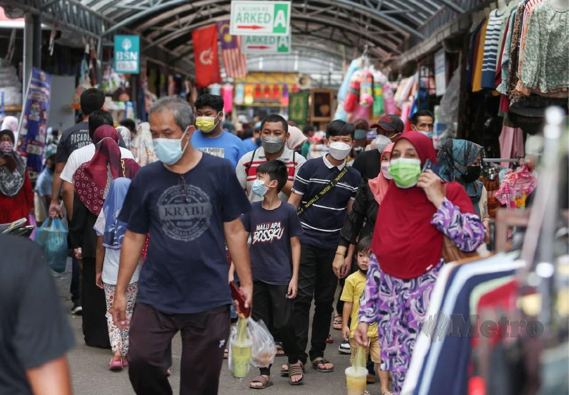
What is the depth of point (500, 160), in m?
7.05
